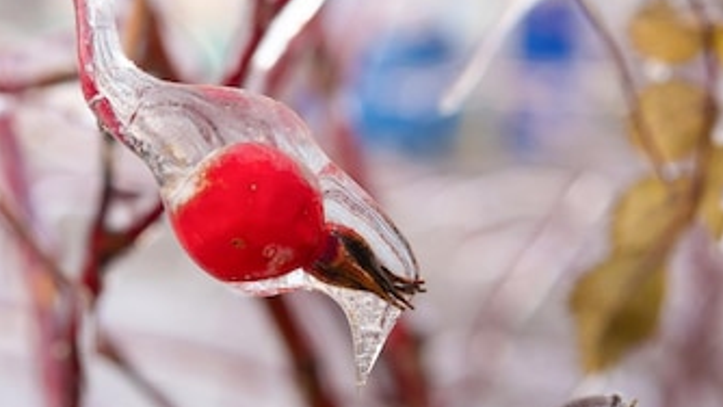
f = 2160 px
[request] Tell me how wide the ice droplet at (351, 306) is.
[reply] approx. 0.7 cm
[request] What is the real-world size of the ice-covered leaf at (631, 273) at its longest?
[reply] approx. 2.4 cm
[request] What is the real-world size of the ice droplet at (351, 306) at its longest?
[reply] approx. 1.2 cm
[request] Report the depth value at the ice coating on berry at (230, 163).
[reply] approx. 16.1 cm
